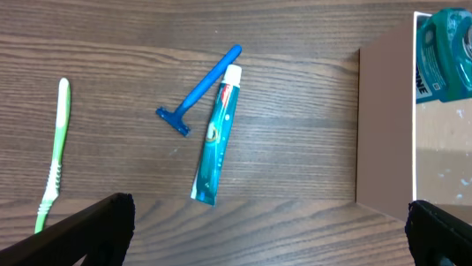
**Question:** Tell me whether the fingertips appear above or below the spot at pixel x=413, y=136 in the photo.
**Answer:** below

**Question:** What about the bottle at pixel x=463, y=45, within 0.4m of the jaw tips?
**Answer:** yes

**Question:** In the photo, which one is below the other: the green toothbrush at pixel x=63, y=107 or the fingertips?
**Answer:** the fingertips

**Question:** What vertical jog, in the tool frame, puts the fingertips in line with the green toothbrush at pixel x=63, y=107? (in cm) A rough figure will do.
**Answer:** down 5

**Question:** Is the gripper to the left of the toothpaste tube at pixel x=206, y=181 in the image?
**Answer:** no

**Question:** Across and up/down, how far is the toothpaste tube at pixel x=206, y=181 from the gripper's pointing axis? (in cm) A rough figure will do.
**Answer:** left 6, then down 12

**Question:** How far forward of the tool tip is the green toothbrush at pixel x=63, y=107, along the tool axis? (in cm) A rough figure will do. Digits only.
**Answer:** 18

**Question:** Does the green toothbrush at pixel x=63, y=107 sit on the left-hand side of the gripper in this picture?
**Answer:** yes

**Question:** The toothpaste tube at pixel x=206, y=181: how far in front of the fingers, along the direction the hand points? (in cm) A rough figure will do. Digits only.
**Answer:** 15

